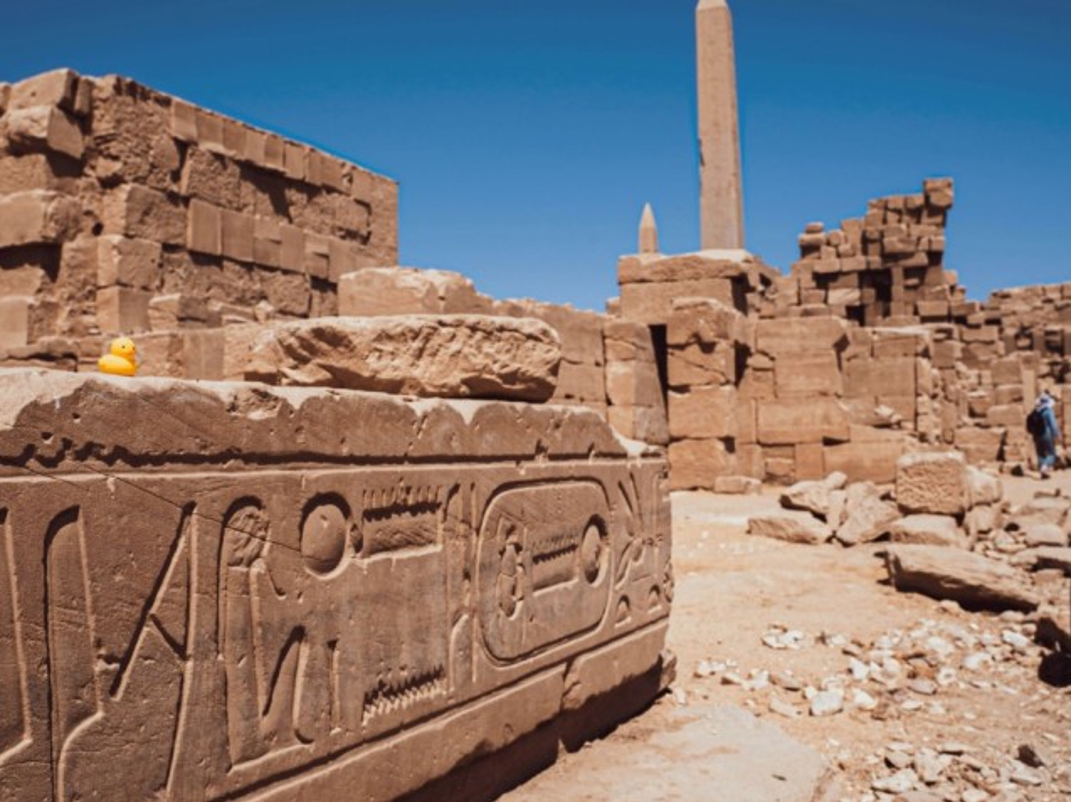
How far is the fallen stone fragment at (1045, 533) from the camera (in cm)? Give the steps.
Edges: (1023, 535), (1068, 535)
Physical size ≈ 33.8 cm
Apparent size = 1068 − 1023 = 45 px
Focal length ≈ 1060 px
Depth = focal length × physical size / apparent size = 1060 × 33.8 / 45 = 796.2 cm
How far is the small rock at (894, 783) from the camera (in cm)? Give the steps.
Edges: (873, 788), (916, 774)
Physical size ≈ 17.8 cm
Apparent size = √((916 − 873)² + (788 − 774)²) = 45 px
Depth = focal length × physical size / apparent size = 1060 × 17.8 / 45 = 419.3 cm
